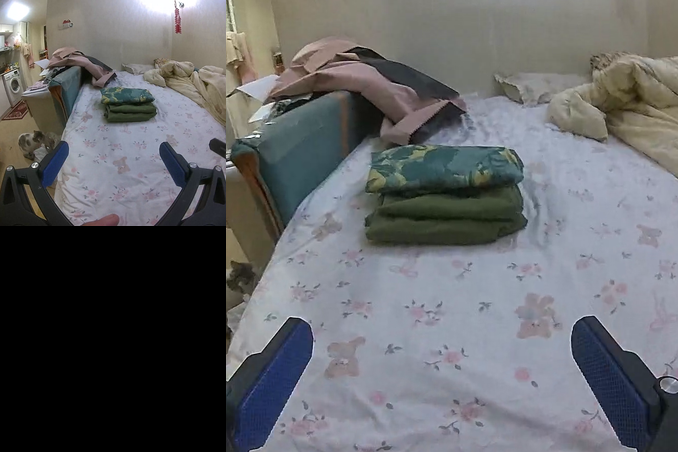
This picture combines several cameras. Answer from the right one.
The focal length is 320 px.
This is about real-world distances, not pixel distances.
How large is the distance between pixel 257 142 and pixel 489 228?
0.441 meters

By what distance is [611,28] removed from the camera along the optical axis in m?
1.253

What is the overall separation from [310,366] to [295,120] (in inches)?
20.22

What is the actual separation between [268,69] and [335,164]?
271.4 cm

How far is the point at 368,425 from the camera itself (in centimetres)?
26.5

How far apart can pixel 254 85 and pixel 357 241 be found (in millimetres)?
995

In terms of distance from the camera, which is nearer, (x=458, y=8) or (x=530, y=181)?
(x=530, y=181)

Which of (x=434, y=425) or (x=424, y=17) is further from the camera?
(x=424, y=17)

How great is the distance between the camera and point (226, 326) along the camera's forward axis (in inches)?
33.19

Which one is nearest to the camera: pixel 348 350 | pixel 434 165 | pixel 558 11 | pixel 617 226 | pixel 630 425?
pixel 630 425

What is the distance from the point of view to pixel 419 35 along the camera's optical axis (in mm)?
1343

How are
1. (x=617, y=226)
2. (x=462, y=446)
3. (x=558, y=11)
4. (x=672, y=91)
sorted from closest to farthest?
(x=462, y=446), (x=617, y=226), (x=672, y=91), (x=558, y=11)

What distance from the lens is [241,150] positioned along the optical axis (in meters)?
0.457

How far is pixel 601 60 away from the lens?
3.976 feet

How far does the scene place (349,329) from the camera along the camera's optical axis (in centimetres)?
37.5

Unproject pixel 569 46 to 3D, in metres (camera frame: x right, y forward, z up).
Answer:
(0.603, 1.335, 0.916)

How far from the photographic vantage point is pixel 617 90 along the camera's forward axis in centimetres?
82.9

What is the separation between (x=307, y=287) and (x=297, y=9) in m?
1.569

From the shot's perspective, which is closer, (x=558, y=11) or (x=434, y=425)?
(x=434, y=425)

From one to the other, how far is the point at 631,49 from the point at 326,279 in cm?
177.0

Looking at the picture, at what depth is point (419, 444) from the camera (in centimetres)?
24.7

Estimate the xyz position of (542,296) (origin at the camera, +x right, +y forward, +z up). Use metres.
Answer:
(0.120, 0.400, -0.093)

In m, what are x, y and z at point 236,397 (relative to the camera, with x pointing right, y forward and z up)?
(-0.058, 0.061, -0.047)
